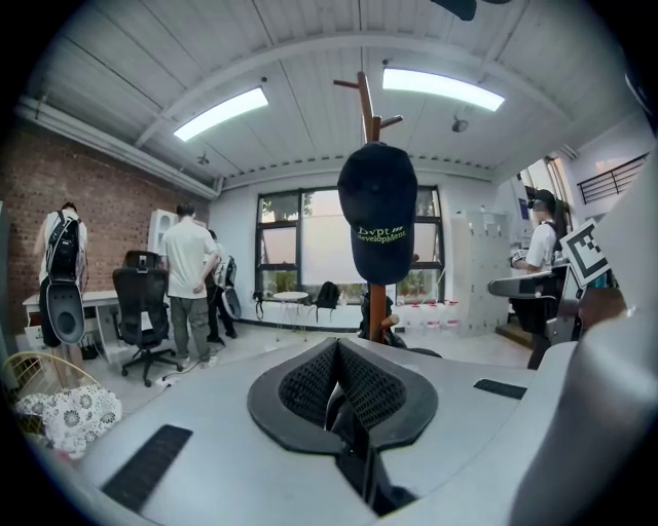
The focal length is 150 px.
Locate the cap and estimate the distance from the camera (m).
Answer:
[377,211], 0.256 m

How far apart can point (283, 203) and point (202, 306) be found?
7.526 feet

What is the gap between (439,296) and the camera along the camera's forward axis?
2454 millimetres

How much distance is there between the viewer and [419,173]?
2226mm

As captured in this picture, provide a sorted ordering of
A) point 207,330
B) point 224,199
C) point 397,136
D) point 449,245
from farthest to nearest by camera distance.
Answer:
1. point 224,199
2. point 449,245
3. point 397,136
4. point 207,330

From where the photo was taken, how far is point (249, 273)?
2.668 m

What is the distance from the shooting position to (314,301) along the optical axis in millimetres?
2624

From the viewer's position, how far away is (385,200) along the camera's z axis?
0.252 m

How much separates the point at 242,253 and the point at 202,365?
205.1 cm

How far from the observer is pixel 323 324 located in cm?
235.0

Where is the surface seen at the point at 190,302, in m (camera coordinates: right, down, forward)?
(-1.236, 0.349, 1.069)

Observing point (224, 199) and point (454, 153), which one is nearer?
point (454, 153)

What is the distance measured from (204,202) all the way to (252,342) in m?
2.860

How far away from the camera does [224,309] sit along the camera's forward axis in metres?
1.933

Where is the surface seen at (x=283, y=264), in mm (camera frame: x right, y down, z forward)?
(-888, 31, 2773)

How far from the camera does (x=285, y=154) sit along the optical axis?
84.01 inches

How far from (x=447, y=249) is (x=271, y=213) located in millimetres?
3311

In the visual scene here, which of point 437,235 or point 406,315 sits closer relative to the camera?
point 406,315
